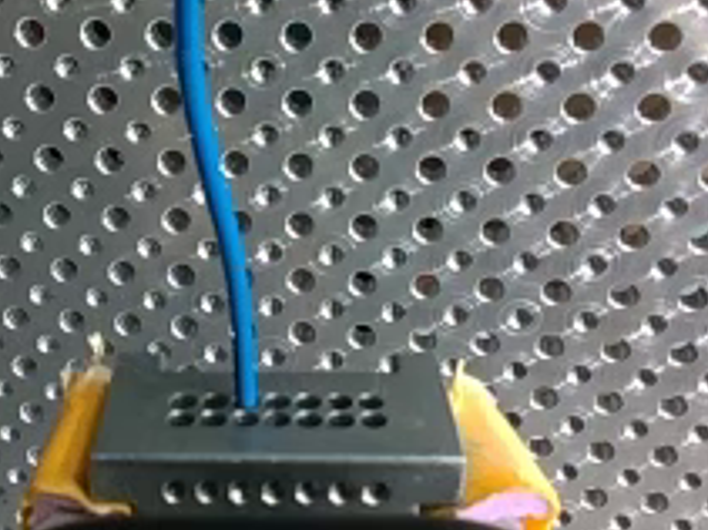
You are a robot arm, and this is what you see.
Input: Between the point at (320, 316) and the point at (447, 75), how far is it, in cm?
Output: 9.0 centimetres
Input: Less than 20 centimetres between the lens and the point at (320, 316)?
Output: no
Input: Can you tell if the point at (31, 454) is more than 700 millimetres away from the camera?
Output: no
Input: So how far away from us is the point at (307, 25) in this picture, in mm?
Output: 292 millimetres
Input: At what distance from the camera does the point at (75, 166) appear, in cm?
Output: 31.3 centimetres
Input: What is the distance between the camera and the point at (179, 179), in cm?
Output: 31.3 centimetres
